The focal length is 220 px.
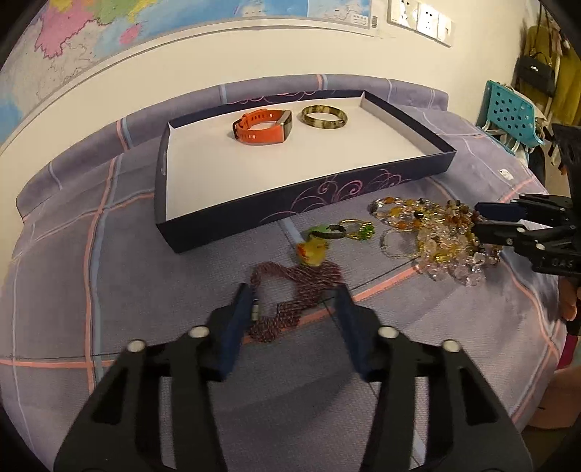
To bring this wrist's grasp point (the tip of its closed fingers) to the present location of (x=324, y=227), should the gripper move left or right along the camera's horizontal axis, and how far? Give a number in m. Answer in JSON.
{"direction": "right", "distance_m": 0.022}

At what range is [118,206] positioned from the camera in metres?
0.170

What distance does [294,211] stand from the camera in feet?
0.529

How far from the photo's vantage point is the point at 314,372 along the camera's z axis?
98 mm

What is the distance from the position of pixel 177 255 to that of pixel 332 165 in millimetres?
156

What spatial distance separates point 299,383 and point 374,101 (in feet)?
1.166

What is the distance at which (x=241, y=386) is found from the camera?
0.303ft

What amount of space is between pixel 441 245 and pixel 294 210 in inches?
4.46

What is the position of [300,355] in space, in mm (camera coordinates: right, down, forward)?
(4, 63, 104)

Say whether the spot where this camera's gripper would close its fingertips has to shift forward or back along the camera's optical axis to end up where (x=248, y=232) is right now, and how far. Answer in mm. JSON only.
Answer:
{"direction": "forward", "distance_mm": 24}

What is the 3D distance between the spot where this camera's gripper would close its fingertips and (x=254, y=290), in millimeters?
22

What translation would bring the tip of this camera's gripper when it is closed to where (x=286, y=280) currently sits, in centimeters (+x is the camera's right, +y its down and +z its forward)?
(-0.3, -0.7, 0.2)

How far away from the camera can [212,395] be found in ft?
0.286

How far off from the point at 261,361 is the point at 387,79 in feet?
1.706

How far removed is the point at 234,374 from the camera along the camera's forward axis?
96 millimetres

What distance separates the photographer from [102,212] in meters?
0.163

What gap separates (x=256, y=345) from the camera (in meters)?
0.107

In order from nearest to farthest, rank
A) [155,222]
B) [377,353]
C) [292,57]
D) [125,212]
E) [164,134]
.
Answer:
[377,353], [155,222], [125,212], [164,134], [292,57]

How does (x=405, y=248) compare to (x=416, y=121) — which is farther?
(x=416, y=121)

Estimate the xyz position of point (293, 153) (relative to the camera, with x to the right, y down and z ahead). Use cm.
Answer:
(0.2, -8.0, 21.3)

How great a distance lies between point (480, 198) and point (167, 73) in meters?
0.450

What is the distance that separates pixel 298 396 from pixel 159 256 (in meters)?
0.128

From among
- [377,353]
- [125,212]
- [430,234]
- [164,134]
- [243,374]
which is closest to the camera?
[377,353]

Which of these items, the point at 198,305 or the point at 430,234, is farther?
the point at 430,234

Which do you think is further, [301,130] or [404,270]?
[301,130]

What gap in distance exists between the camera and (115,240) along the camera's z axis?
0.145 meters

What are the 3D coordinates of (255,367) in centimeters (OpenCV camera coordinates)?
(-1.9, 6.9, 9.9)
